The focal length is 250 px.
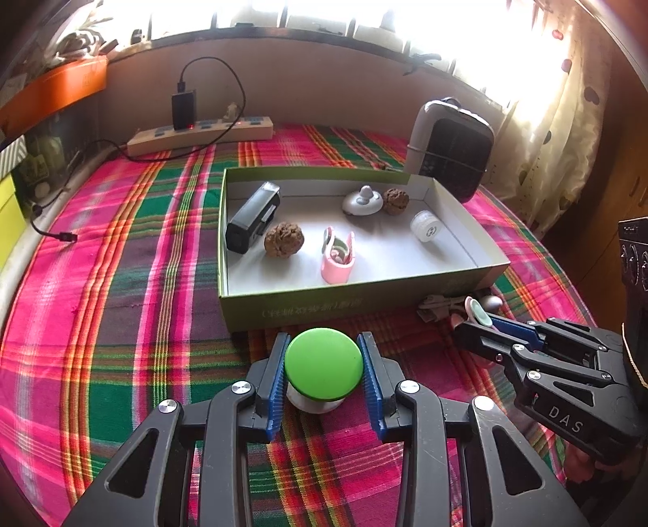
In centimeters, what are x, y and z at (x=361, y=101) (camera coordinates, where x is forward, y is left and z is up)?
(45.1, -8.2, 38.4)

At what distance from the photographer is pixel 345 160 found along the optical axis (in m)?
0.35

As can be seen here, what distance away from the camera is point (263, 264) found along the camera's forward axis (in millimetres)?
179

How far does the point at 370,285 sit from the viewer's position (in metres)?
0.14

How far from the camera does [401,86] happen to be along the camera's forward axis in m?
0.43

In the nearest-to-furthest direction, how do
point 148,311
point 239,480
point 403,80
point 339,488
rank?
point 239,480, point 339,488, point 148,311, point 403,80

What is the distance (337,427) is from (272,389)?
0.198ft

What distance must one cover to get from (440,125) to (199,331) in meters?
0.32

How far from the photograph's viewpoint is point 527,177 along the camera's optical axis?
0.55 metres

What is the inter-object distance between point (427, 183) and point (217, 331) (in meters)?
0.28

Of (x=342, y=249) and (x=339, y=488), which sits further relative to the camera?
(x=342, y=249)

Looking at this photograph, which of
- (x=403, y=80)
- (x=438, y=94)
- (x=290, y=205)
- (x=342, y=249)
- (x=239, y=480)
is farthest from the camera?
(x=438, y=94)

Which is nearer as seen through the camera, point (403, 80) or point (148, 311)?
point (148, 311)

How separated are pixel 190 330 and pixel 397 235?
0.20 m

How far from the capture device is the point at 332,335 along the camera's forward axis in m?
0.11

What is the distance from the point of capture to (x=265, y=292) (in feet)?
0.39

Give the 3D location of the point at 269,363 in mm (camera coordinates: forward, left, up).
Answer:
(93, 22, -35)

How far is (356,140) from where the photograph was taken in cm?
43.9

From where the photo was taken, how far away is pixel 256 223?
0.568ft

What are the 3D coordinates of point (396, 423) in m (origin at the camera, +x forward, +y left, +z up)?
(0.066, -0.023, -0.046)

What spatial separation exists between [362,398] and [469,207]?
1.090 ft

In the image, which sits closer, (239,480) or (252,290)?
(239,480)

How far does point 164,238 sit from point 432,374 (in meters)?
0.23
